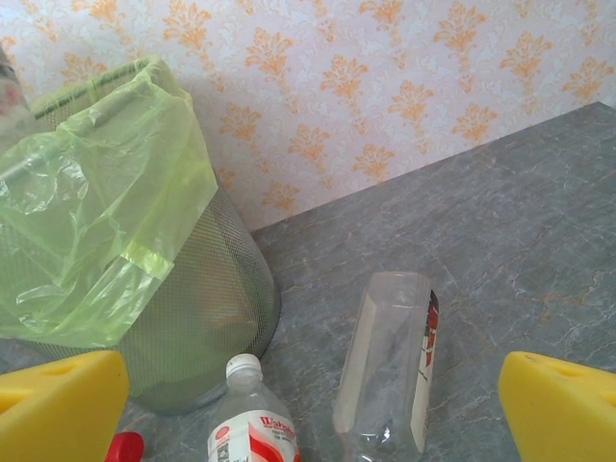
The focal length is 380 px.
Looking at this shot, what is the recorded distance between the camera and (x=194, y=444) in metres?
0.353

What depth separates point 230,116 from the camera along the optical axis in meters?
0.483

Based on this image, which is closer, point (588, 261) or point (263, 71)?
point (588, 261)

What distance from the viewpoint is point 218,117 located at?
1.582 feet

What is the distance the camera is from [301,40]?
1.417ft

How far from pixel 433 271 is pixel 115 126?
31.5 cm

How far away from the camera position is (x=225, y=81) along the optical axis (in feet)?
1.495

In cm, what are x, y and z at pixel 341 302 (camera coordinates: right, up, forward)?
(3.2, -8.2, 41.1)

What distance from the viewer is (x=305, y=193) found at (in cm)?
55.6

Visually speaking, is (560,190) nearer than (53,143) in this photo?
No

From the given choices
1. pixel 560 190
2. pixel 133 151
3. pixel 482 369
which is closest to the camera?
pixel 133 151

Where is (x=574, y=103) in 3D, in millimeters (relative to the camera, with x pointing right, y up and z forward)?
(345, 164, 491)

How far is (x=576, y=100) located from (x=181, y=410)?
60.3cm

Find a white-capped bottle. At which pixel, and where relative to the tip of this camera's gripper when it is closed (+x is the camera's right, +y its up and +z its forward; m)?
(252, 419), offset (-0.045, -0.107, 0.185)

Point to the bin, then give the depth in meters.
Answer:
(106,212), 0.228 meters

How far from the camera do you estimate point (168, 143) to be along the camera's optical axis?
0.854 ft

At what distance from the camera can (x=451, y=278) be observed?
37.7 cm

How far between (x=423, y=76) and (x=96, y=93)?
0.376 m

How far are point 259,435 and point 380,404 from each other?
91 millimetres
